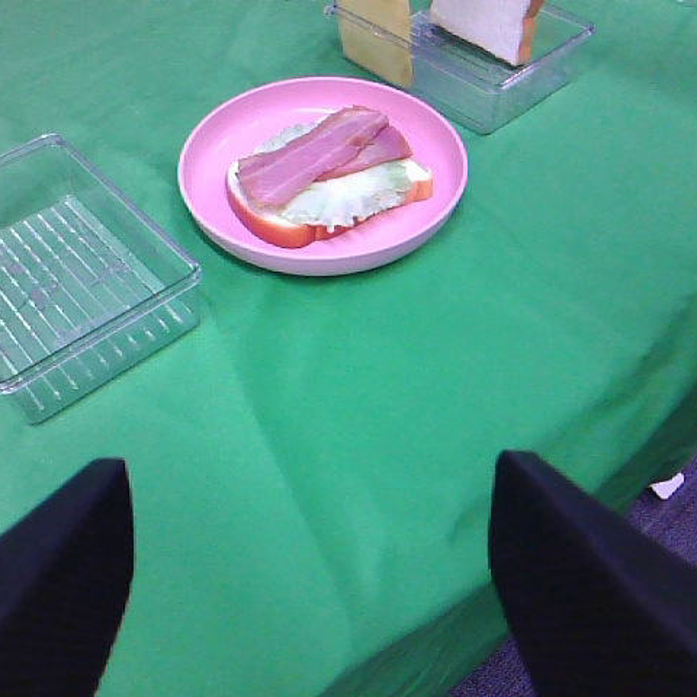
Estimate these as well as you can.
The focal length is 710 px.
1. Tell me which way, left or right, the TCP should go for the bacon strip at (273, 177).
I'm going with left.
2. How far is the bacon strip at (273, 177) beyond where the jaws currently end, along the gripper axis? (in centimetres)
That'd be 41.3 cm.
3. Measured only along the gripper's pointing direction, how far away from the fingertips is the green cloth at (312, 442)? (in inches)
Approximately 10.0 in.
